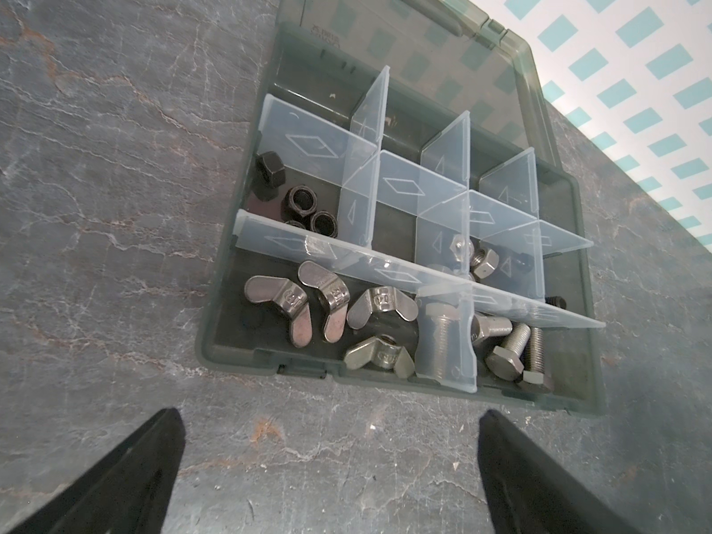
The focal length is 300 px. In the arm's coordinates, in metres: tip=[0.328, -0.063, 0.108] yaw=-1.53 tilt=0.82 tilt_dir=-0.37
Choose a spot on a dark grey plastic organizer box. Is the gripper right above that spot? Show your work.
Dark grey plastic organizer box: at (417, 179)
Going straight down, the gripper lands at: (258, 390)
Error right in the image ≈ 0.092 m
Error up in the image ≈ 0.128 m
Image right, in the arm's axes = (cos(yaw), sin(yaw)) = (cos(-1.53), sin(-1.53)) = (0.041, -0.999)
Image up, in the arm's axes = (-sin(yaw), cos(yaw)) = (0.999, 0.041)
Move = error right × image right + error up × image up = 0.092 × (0.041, -0.999) + 0.128 × (0.999, 0.041) = (0.132, -0.087) m
New position = tip + move = (0.328, -0.063) + (0.132, -0.087) = (0.460, -0.150) m
Distance to move = √(0.132² + (-0.087)²) = 0.158 m
Lined up (within 0.02 m)? 0.158 ≥ 0.02, so no
